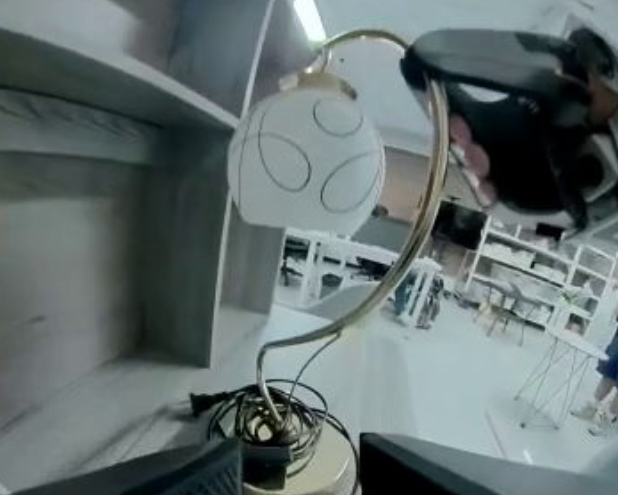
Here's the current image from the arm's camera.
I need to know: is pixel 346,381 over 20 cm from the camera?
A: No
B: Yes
B
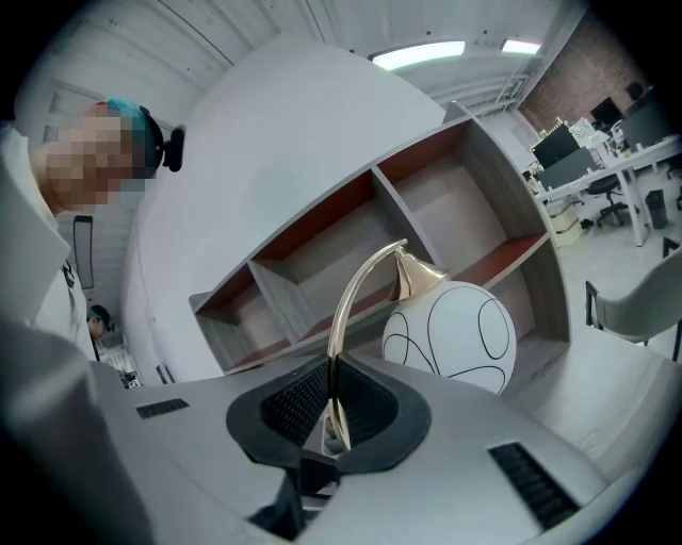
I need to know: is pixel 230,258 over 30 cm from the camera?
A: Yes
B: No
A
